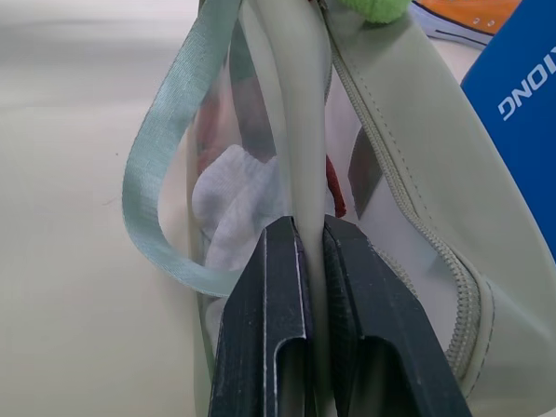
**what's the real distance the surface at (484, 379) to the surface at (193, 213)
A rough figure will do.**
0.17 metres

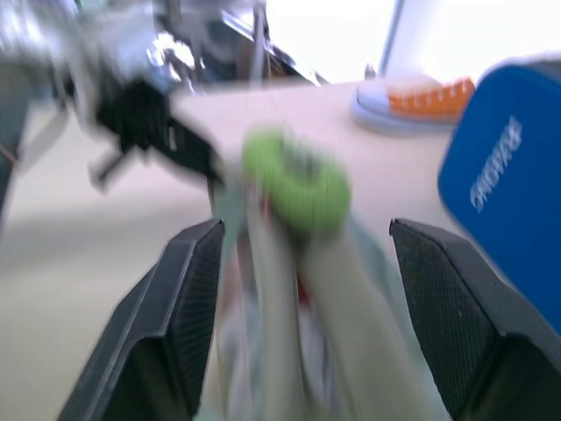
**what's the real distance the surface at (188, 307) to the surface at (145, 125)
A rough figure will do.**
0.21 metres

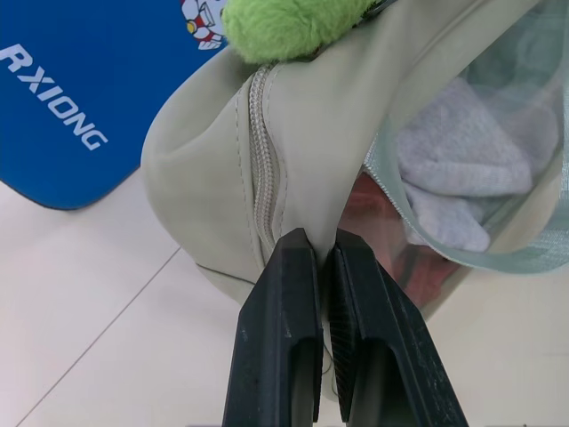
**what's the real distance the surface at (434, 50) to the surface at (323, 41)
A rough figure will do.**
0.04 metres

